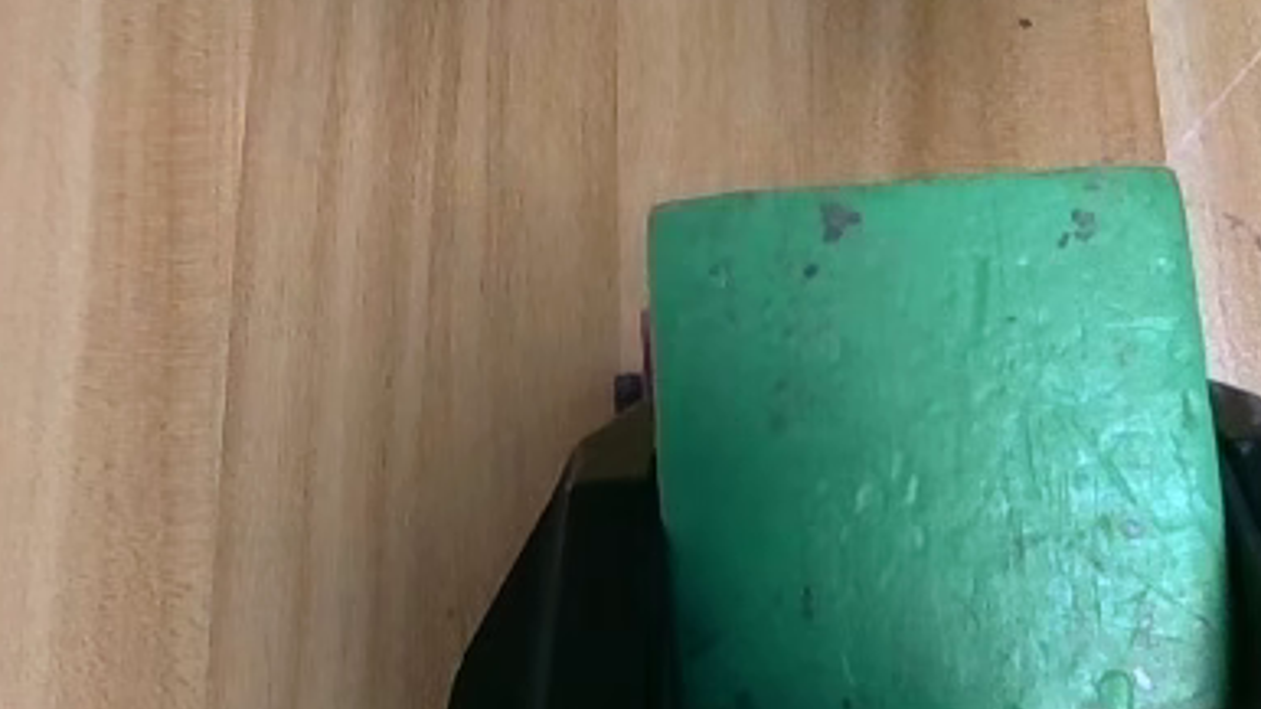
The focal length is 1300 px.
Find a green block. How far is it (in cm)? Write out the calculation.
Pixel: (942, 481)
Edges: (662, 477), (1209, 436)
Size in pixels = sqrt((1209 - 662)^2 + (477 - 436)^2) = 549 px
Real size: about 4.2 cm
Distance = focal length * real size / size in pixels = 1300 * 4.2 / 549 = 9.9 cm
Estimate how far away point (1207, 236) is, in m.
0.191
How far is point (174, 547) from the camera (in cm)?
18.7
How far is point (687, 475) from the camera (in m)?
0.101
